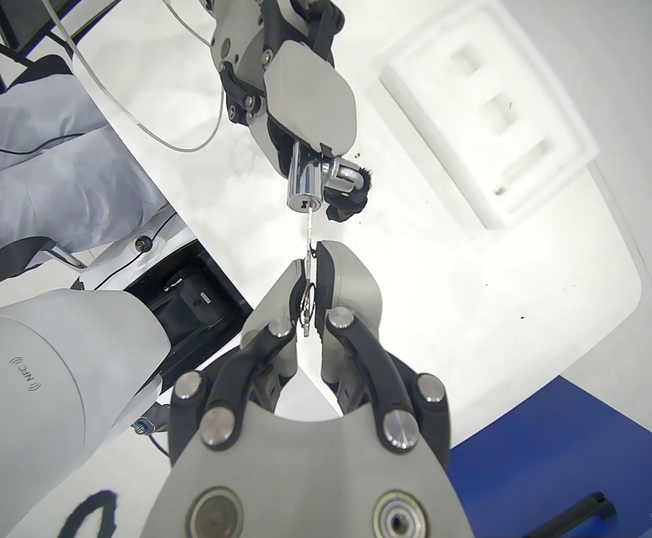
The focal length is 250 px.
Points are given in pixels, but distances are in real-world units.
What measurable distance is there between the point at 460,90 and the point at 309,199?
0.373m

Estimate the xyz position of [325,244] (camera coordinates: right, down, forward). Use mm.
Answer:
(6, -8, 117)

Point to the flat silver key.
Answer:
[309, 225]

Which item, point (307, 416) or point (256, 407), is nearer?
point (256, 407)

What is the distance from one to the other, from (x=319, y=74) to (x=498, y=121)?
37.5 cm

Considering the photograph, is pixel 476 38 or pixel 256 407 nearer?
pixel 256 407

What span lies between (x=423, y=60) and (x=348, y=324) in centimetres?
43.0

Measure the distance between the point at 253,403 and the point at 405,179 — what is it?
400 millimetres

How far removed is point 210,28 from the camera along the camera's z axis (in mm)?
369

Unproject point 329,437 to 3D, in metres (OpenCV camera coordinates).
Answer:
(0.005, 0.046, 0.061)

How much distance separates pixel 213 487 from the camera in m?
0.052

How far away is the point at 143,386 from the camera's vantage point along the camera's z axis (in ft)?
1.270

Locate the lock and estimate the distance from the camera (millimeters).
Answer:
(305, 186), 132 millimeters

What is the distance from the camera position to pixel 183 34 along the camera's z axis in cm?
37.2

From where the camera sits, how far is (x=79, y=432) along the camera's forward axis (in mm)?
251

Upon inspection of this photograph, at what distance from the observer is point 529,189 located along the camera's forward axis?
13.64 inches

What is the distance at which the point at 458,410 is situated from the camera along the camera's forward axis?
43.1 cm

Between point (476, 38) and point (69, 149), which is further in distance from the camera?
point (69, 149)

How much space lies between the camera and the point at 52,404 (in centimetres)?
22.8
